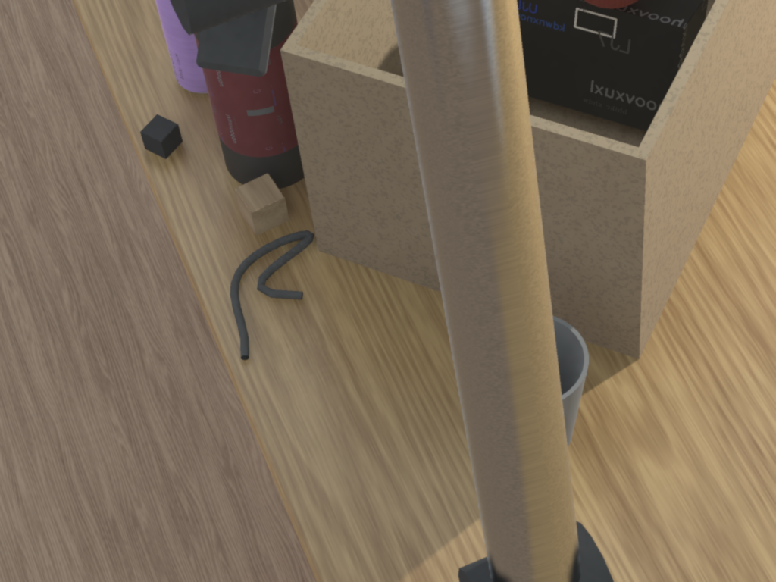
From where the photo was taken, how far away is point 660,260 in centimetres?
130.9

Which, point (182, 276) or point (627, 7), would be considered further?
point (182, 276)

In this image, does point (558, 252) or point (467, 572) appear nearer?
point (467, 572)

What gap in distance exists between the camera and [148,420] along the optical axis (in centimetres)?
222.0

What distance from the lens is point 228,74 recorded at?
1.371 metres

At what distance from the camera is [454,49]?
72.3 centimetres

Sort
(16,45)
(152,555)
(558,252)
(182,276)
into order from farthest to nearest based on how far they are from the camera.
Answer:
(16,45) > (182,276) > (152,555) > (558,252)

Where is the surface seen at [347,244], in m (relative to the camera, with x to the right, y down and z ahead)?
(-0.030, -0.035, 1.408)

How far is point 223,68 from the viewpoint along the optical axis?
106.4 cm

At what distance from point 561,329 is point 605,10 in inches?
10.84

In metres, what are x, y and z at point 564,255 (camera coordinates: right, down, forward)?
(0.121, -0.024, 1.292)

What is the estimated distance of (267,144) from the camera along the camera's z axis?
4.694 ft

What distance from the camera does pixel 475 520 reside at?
1.284 metres

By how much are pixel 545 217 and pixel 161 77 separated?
430 millimetres

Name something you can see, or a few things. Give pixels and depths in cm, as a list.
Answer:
- cube (262, 204): 142.9 cm

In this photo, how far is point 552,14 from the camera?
1429 millimetres

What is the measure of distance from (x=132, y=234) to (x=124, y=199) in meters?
0.060

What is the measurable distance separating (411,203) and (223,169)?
0.727 ft
